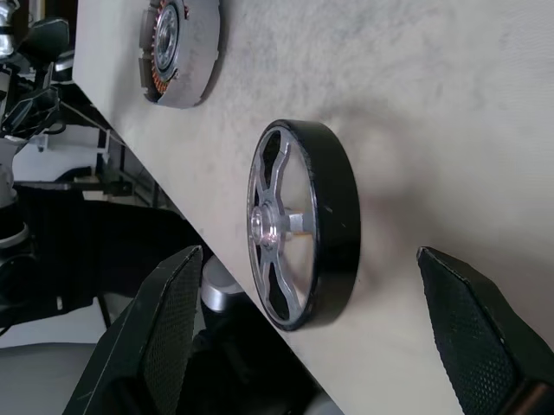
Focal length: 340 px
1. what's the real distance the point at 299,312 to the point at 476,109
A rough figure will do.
approx. 8 centimetres
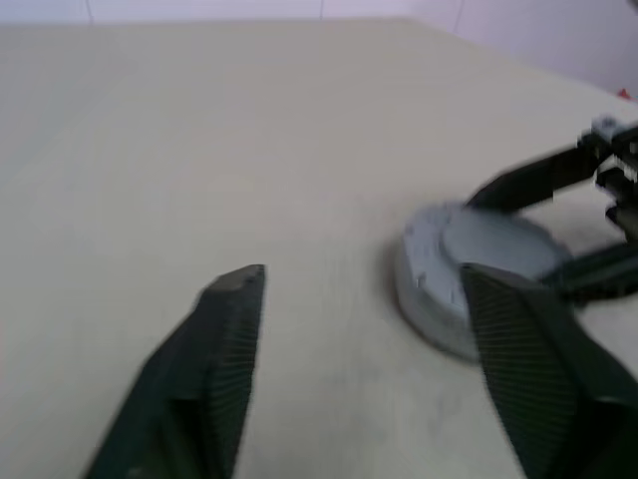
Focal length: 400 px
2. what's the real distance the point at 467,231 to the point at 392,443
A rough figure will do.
approx. 11 centimetres
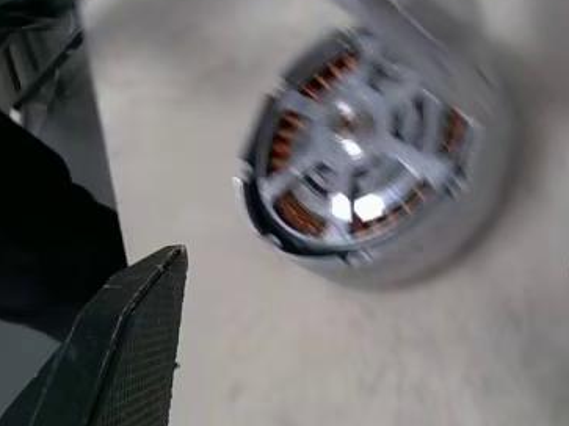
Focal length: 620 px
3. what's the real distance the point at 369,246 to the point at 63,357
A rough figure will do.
approx. 12 centimetres
